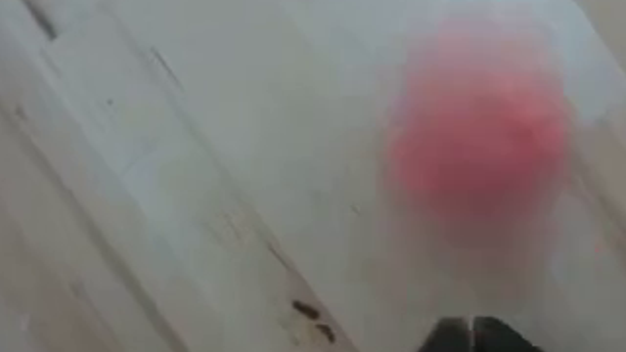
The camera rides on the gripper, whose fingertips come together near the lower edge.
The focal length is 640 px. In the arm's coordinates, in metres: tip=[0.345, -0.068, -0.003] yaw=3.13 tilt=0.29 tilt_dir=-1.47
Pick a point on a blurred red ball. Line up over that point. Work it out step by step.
Blurred red ball: pixel (478, 126)
Spot straight below the gripper: (466, 324)
Error right in the image ~ 0.003 m
Error up in the image ~ 0.038 m
Image right, in the arm's axes = (cos(yaw), sin(yaw)) = (cos(3.13), sin(3.13)) = (-1.000, 0.012)
Image up, in the arm's axes = (-sin(yaw), cos(yaw)) = (-0.012, -1.000)
Move = error right * image right + error up * image up = 0.003 * (-1.000, 0.012) + 0.038 * (-0.012, -1.000) = (-0.003, -0.038) m
Target = tip + move = (0.345, -0.068) + (-0.003, -0.038) = (0.342, -0.106) m
Length of the move = sqrt((-0.003)**2 + (-0.038)**2) = 0.038 m
Lined up before moving (within 0.02 m)? 0.038 >= 0.02, so no
